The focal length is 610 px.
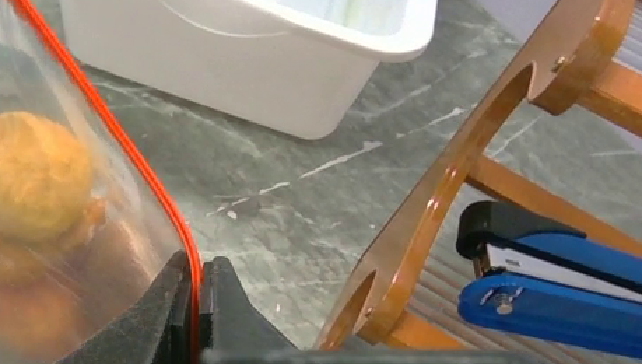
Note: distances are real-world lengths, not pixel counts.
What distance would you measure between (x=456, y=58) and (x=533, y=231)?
0.415 m

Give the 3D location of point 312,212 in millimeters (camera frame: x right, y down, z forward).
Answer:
(-9, 25, 518)

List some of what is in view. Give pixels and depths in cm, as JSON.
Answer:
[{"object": "blue stapler", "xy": [600, 300], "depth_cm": 30.2}]

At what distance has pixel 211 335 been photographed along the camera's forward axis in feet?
0.299

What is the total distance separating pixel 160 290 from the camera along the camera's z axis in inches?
4.37

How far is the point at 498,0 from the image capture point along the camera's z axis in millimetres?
772

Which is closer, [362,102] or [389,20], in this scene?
[389,20]

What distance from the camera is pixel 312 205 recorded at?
0.522 metres

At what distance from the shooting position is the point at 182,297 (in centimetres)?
10.8

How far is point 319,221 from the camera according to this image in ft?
1.689

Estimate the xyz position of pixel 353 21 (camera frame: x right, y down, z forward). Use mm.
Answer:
(32, -176, 683)

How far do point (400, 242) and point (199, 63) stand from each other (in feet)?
0.807

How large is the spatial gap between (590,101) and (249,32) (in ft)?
0.909

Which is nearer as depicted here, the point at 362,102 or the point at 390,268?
the point at 390,268

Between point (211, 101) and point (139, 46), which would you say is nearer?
point (139, 46)

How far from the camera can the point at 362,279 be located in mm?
391

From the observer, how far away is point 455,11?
29.97 inches

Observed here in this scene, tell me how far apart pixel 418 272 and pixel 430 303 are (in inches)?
0.80
